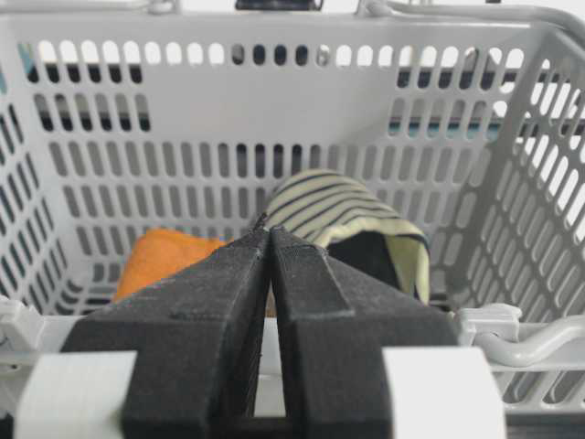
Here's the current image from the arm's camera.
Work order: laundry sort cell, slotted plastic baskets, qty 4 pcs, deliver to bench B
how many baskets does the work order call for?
4 pcs
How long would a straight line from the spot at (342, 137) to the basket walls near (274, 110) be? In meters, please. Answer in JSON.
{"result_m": 0.059}
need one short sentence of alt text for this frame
A robot gripper points into a plastic basket holding a couple of soft items.
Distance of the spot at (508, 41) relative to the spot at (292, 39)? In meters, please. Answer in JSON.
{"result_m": 0.149}
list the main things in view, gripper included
slotted plastic basket, two cloth-like items, gripper fingers
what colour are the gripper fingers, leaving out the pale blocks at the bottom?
black
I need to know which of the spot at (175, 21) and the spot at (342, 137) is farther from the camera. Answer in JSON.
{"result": "spot at (342, 137)"}
